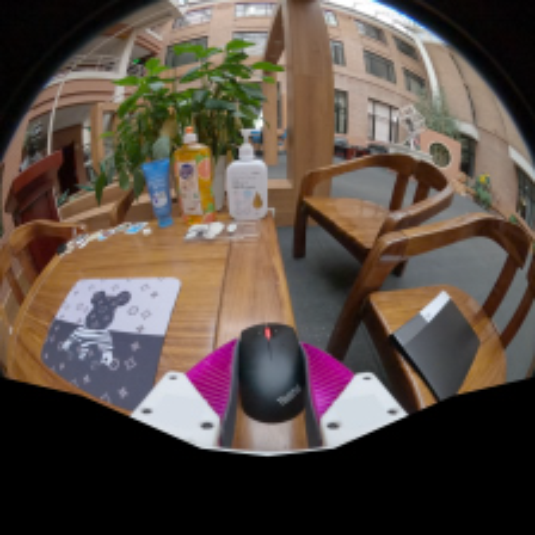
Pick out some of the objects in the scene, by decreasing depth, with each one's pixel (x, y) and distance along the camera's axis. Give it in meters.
1. wooden chair: [357, 225], 0.825 m
2. wooden chair: [120, 208], 0.740 m
3. orange dish soap bottle: [194, 189], 0.397 m
4. white pump bottle: [247, 177], 0.396 m
5. blue tube: [156, 175], 0.383 m

